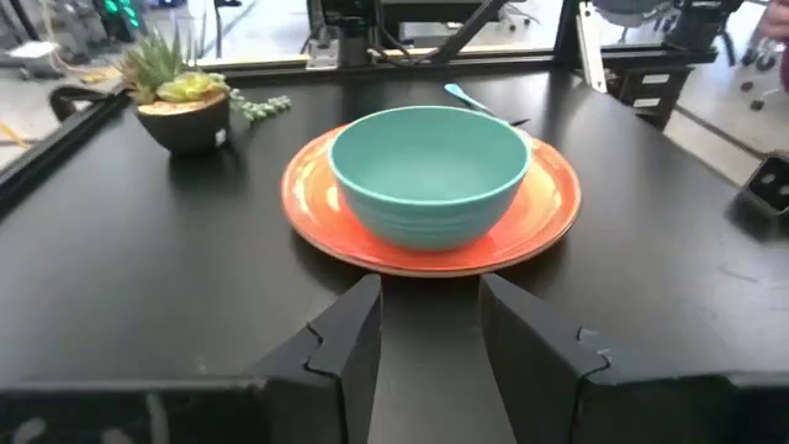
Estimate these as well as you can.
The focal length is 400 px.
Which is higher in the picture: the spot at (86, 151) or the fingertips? The spot at (86, 151)
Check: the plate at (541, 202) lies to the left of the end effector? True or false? False
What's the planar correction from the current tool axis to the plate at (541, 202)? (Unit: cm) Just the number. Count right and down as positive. (11.3, 4.3)
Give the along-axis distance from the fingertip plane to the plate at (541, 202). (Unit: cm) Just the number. 23.3
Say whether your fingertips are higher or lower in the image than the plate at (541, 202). Lower
